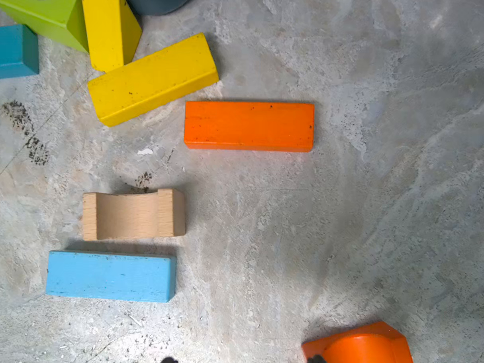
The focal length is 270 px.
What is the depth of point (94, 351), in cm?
19.6
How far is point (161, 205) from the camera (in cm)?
17.1
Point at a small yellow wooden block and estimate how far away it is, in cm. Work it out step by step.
Position in the image: (177, 69)
Endpoints: (94, 106), (211, 56)
Size in pixels = √((211 - 94)² + (106 - 56)²) = 127 px
Physical size ≈ 8.9 cm
Depth = focal length × physical size / size in pixels = 270 × 8.9 / 127 = 18.9 cm
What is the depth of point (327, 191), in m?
0.196
